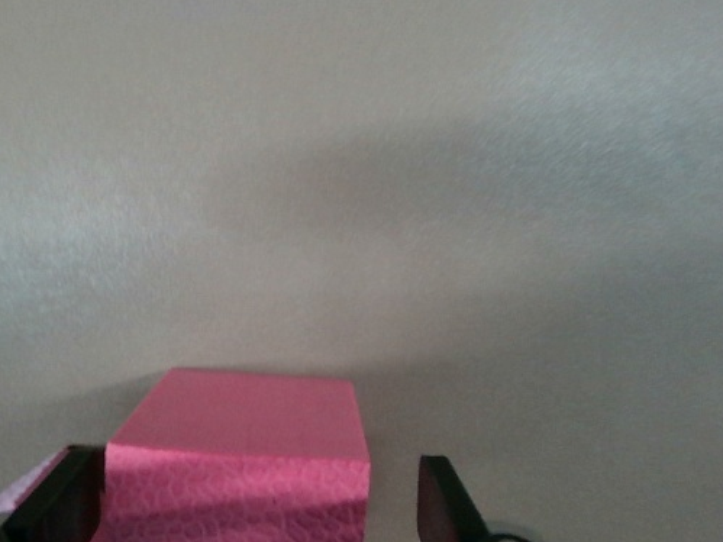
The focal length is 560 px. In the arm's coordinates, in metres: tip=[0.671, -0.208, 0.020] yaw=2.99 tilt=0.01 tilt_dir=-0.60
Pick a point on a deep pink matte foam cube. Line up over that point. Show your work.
Deep pink matte foam cube: pixel (239, 470)
Where the gripper would land: (259, 485)
Error right in the picture ≈ 0.000 m
Error up in the picture ≈ 0.020 m
Picture right, in the arm's axes = (cos(yaw), sin(yaw)) = (cos(2.99), sin(2.99)) = (-0.989, 0.151)
Picture up, in the arm's axes = (-sin(yaw), cos(yaw)) = (-0.151, -0.989)
Move = error right × picture right + error up × picture up = 0.000 × (-0.989, 0.151) + 0.020 × (-0.151, -0.989) = (-0.003, -0.020) m
New position = tip + move = (0.671, -0.208) + (-0.003, -0.020) = (0.668, -0.228) m
Distance to move = √((-0.003)² + (-0.020)²) = 0.02022 m
Lined up already (within 0.02 m)? 0.02022 ≥ 0.02, so no
